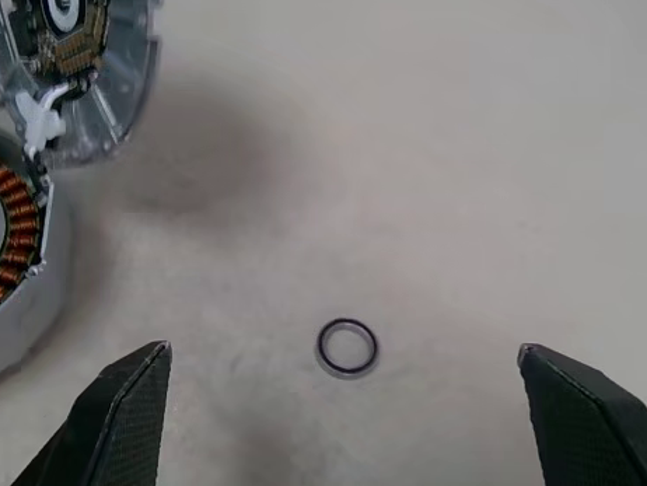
Is pixel (2, 343) or pixel (205, 174) the nearer one? Answer in a sentence.
Of pixel (2, 343) and pixel (205, 174), nearest the camera position is pixel (2, 343).
Need depth of pixel (300, 471) from the camera. Answer in a sentence.
Pixel (300, 471) sits 14.2 cm from the camera.
Camera-to-pixel (87, 9) range? Answer in a sentence.
Seen from the camera, pixel (87, 9) lies at a depth of 14.5 cm.
More than 30 cm between the camera and pixel (287, 303)? Yes or no?
no
Pixel (2, 343) to pixel (314, 384), how far? Answer in a sentence.
The distance separating pixel (2, 343) and pixel (314, 384) is roughly 8.6 cm.
does pixel (364, 257) exceed 8.8 cm in distance from the camera
Yes or no?
yes
Looking at this photo, what's the depth of pixel (314, 384)? Answer in a sentence.
Looking through the camera, pixel (314, 384) is about 15.8 cm away.
